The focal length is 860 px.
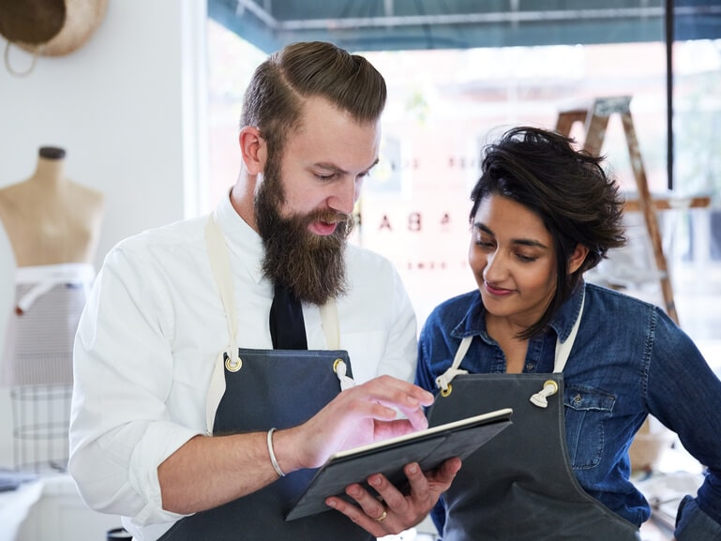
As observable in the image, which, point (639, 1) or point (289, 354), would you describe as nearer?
point (289, 354)

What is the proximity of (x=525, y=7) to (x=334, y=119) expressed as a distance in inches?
80.7

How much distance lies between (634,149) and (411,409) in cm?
176

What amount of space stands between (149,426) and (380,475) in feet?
1.32

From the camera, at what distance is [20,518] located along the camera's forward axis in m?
2.77

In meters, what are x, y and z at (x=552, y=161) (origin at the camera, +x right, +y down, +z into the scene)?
(0.40, -0.23, 1.79)

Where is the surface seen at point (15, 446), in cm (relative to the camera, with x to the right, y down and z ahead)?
(-124, 63, 311)

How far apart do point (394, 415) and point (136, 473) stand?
454mm

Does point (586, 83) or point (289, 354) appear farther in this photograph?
point (586, 83)

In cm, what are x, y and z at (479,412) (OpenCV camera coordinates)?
(25, 29, 178)

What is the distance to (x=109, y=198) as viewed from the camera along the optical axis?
320 cm

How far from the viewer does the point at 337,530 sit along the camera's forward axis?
1.70 metres

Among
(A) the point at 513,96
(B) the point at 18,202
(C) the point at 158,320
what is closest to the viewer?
(C) the point at 158,320

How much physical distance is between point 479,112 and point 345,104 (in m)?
1.88

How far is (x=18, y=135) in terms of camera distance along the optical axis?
3.23 meters

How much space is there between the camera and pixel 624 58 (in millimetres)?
3348

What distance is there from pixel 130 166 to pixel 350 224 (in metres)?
1.63

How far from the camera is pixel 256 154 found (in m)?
1.69

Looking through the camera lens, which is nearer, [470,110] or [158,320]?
[158,320]

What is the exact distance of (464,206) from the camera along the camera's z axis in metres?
3.39

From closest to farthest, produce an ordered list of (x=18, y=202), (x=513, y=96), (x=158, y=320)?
(x=158, y=320) → (x=18, y=202) → (x=513, y=96)

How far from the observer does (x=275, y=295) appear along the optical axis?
5.64ft

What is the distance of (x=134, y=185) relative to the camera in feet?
10.5
